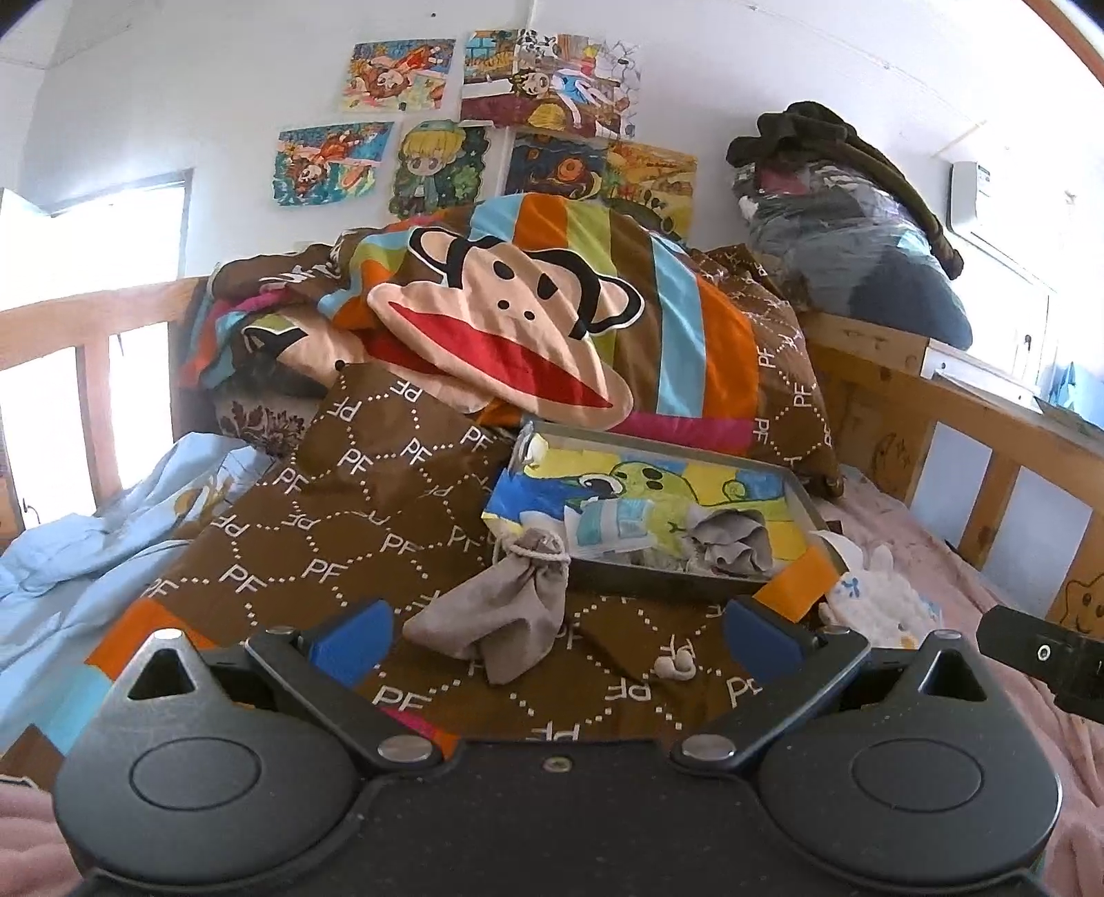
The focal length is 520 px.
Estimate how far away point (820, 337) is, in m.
0.994
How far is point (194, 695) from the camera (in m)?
0.060
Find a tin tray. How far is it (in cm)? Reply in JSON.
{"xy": [663, 587], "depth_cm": 42.4}
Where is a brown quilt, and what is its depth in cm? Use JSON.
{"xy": [332, 525], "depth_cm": 43.4}
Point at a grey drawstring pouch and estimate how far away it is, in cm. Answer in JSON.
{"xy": [497, 608], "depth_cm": 33.5}
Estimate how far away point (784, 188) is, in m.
1.027
